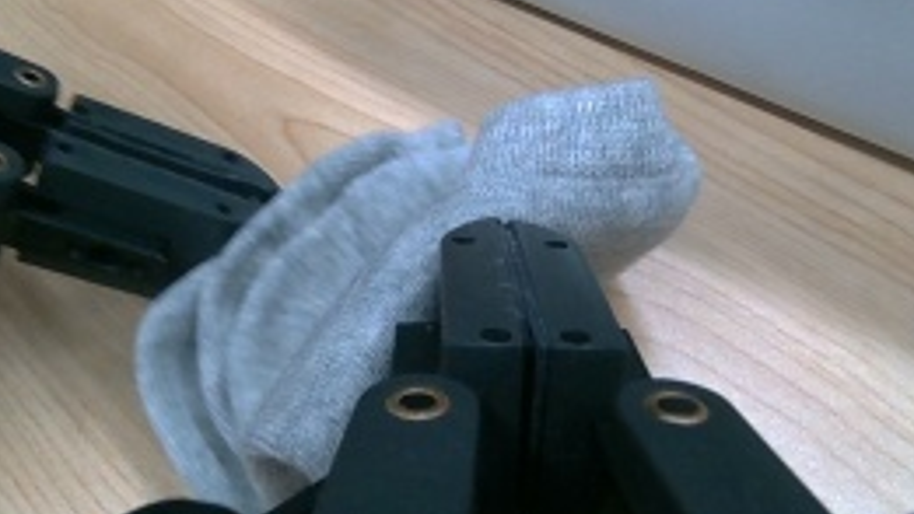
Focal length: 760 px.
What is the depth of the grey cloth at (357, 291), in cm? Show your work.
True span ≈ 8.4 cm
Edge pixels: (158, 430), (653, 87)
Apparent span = √((653 − 158)² + (430 − 87)²) = 602 px
Distance from the camera = focal length × true span / apparent span = 760 × 8.4 / 602 = 10.6 cm
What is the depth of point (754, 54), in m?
0.17
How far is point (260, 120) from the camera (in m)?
0.19
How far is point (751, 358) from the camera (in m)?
0.14
